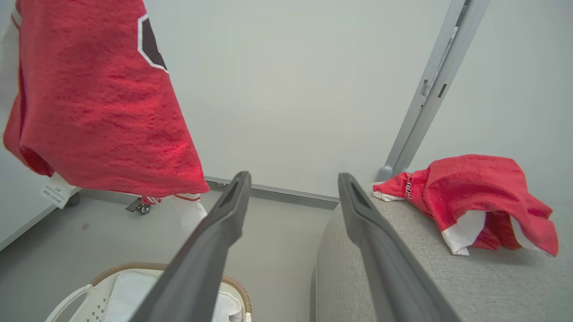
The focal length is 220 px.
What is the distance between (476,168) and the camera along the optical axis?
264mm

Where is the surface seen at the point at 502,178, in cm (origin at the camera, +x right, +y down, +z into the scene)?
(24.8, 2.0, 24.1)

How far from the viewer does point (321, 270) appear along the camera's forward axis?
0.437m

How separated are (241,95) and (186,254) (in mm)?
606

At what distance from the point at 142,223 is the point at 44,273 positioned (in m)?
0.245

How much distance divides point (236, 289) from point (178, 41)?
60.5 centimetres

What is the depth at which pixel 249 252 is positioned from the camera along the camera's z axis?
2.087 feet

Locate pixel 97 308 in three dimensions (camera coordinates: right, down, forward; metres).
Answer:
(-0.344, 0.271, 0.381)

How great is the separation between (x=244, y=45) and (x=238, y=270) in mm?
590

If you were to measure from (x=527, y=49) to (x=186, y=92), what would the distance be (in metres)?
0.881

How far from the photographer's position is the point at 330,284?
355 millimetres

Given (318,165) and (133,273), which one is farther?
(318,165)

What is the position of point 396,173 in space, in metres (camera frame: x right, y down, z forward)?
(0.353, 0.041, 0.694)

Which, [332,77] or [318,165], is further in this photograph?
[318,165]

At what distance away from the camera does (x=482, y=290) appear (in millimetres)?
230

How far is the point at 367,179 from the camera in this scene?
72.0 centimetres

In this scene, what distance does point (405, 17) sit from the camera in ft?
1.614

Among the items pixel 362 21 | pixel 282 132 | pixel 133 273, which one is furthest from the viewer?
pixel 282 132

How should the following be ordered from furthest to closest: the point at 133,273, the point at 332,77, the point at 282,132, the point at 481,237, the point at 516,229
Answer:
the point at 282,132 > the point at 332,77 > the point at 133,273 > the point at 481,237 > the point at 516,229

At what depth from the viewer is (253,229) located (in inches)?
27.90

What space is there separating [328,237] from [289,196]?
1.386 feet

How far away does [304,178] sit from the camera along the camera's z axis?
0.749 meters

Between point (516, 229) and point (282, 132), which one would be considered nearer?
point (516, 229)
